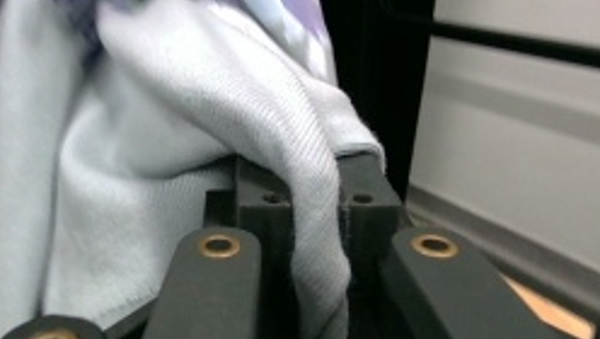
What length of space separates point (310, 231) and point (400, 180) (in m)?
1.720

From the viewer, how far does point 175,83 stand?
10.5cm

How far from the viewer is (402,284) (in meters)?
0.075

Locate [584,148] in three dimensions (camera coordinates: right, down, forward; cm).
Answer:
(73.7, -5.7, 144.4)

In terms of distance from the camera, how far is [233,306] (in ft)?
0.215

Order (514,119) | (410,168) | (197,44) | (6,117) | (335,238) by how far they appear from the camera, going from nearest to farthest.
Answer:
(335,238) → (197,44) → (6,117) → (514,119) → (410,168)

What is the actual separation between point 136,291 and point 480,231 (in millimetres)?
1729

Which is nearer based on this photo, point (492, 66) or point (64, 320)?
point (64, 320)

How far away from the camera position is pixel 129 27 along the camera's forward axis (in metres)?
0.126

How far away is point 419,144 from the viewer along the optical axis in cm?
178.8

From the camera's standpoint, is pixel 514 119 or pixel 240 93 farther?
pixel 514 119

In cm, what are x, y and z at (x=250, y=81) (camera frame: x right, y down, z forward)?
(-1.0, -1.7, 10.1)

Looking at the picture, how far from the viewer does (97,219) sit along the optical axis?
0.394 feet

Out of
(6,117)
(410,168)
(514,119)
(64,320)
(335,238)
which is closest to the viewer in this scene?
(64,320)

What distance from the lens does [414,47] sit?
154.7cm

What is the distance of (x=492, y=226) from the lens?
67.04 inches

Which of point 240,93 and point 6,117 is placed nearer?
point 240,93

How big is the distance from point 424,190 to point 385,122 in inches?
11.67

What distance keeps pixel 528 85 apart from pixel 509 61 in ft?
0.278

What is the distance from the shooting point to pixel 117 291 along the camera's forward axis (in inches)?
4.74

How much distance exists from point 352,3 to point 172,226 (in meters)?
1.486

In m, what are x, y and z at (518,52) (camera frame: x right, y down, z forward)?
(0.473, -0.257, 1.175)

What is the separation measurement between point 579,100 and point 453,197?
493mm
